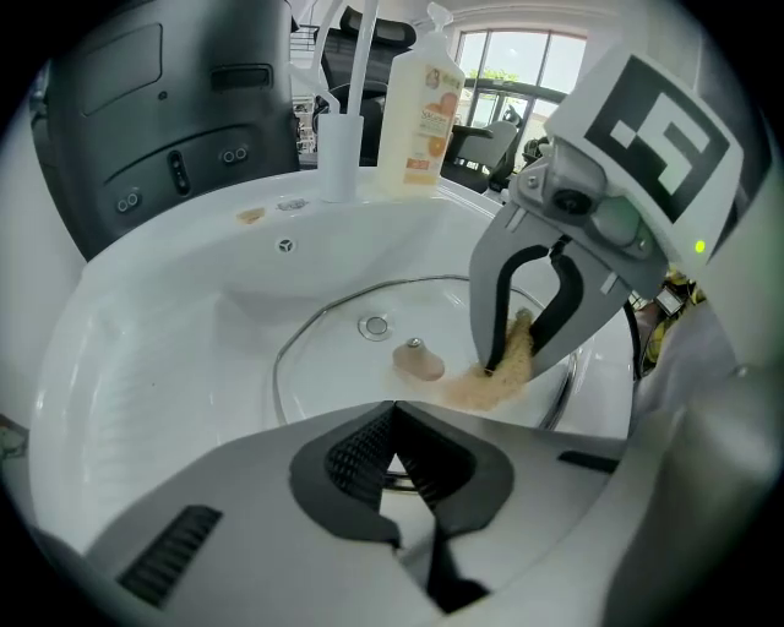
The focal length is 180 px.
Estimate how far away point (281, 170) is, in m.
0.334
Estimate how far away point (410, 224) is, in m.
0.303
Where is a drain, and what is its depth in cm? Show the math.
Pixel: (374, 327)
Opposite edges: (358, 328), (391, 328)
Apparent size = 391 - 358 = 33 px
Physical size ~ 5.5 cm
Depth = focal length * physical size / apparent size = 180 * 5.5 / 33 = 30.0 cm
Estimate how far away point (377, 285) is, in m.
0.343
